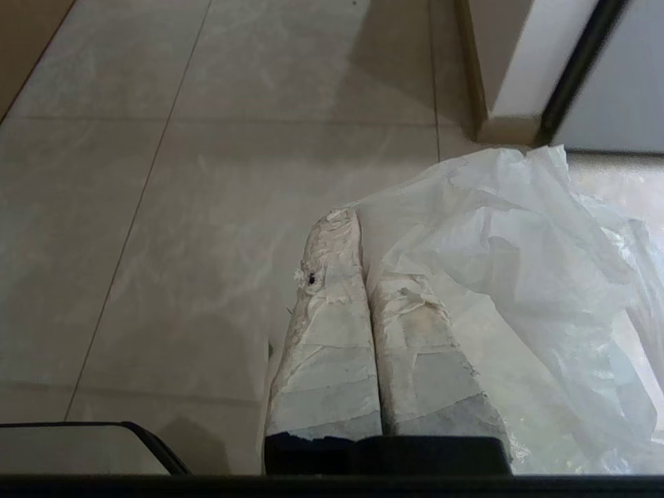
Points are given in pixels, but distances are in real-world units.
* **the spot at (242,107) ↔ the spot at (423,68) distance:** 45 centimeters
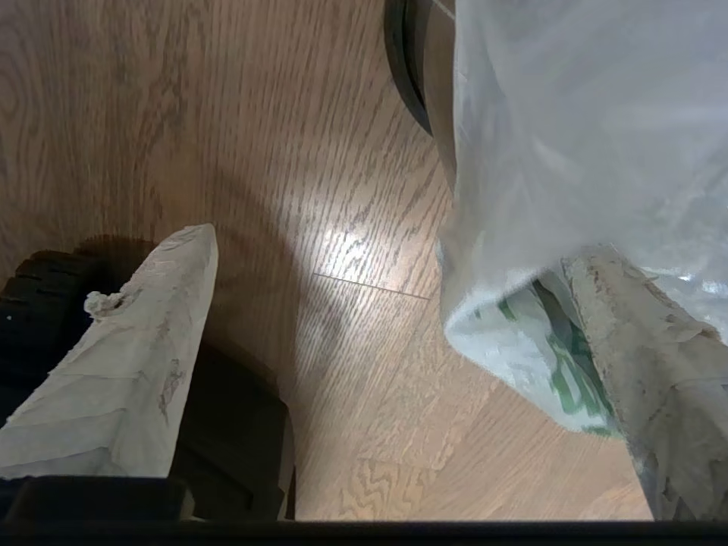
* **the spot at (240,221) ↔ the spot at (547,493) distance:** 64 centimeters
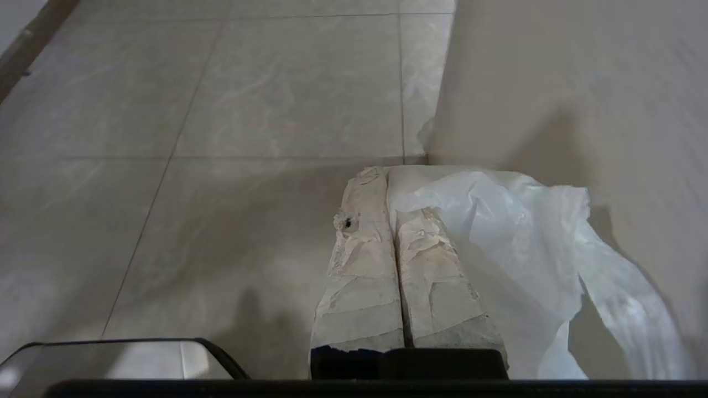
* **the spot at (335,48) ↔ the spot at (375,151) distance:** 43 centimeters
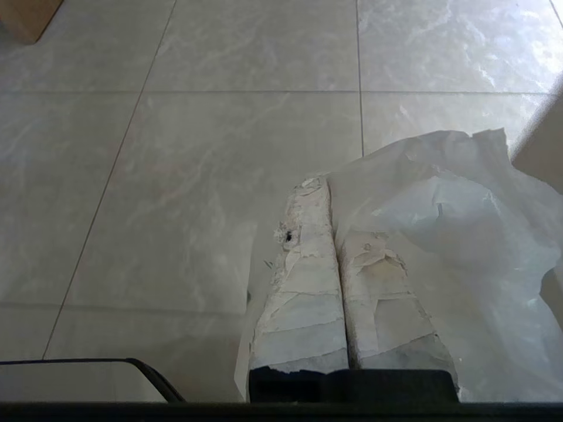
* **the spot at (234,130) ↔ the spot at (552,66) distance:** 89 centimeters
